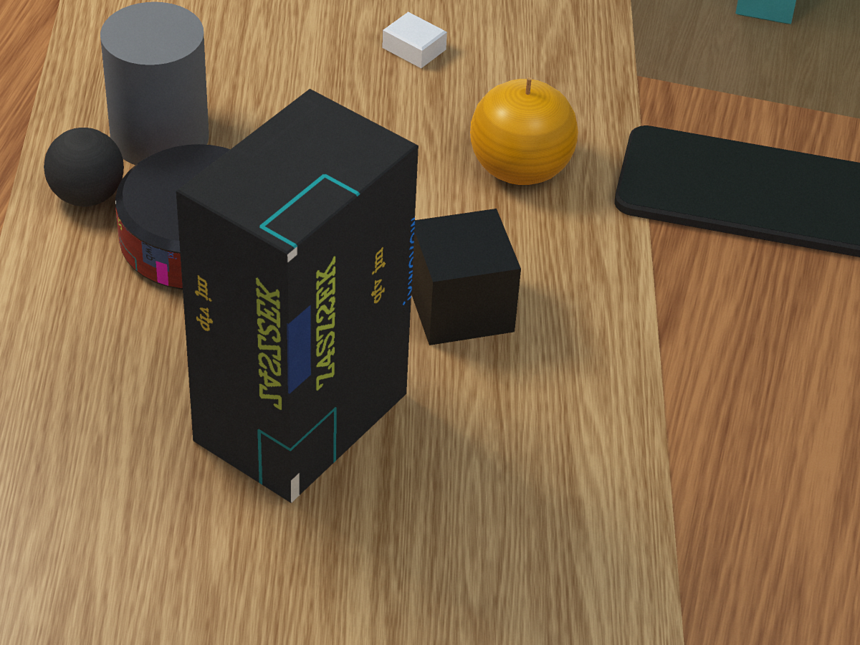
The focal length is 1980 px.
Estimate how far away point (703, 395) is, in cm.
100.6
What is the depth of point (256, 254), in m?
0.841
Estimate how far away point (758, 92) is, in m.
2.358
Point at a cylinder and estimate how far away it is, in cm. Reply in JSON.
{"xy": [155, 79], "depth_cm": 106.4}
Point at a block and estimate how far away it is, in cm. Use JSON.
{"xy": [464, 276], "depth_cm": 99.2}
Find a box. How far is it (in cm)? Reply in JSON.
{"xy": [298, 290], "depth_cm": 85.0}
